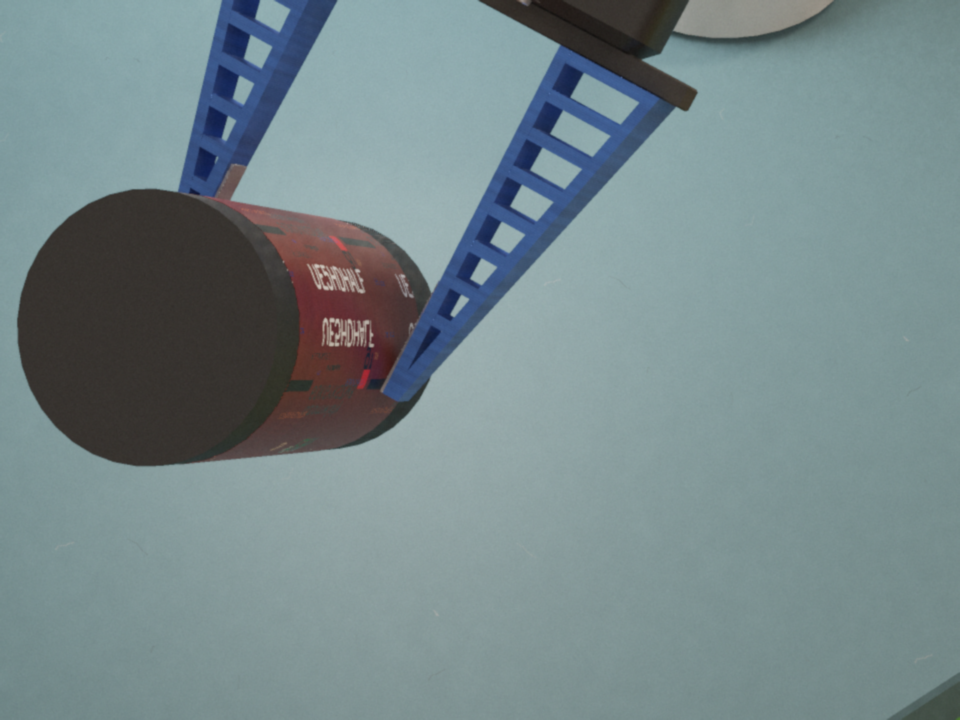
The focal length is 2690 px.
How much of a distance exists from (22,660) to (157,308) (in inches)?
15.17

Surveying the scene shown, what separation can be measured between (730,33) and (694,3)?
22 millimetres

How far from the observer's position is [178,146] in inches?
43.40

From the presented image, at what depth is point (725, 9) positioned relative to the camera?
1.121 m

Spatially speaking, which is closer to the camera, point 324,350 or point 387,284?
point 324,350

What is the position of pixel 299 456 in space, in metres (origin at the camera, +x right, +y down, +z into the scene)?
(-0.067, 0.036, 0.995)

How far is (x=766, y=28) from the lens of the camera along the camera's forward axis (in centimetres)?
113.2

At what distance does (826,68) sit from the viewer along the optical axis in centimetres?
112.5

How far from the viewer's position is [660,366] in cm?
102.1

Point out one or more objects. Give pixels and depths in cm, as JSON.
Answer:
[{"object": "bottle", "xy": [215, 329], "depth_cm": 57.9}]

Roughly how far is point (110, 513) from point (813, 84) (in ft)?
1.151

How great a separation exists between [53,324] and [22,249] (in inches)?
19.19

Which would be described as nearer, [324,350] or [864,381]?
[324,350]

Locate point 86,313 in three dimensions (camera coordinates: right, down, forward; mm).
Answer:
(-86, -10, 586)

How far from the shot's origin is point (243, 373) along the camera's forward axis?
0.577 m

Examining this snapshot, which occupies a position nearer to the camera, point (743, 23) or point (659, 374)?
point (659, 374)

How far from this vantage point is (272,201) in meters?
1.081

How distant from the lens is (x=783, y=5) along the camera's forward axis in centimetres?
112.5
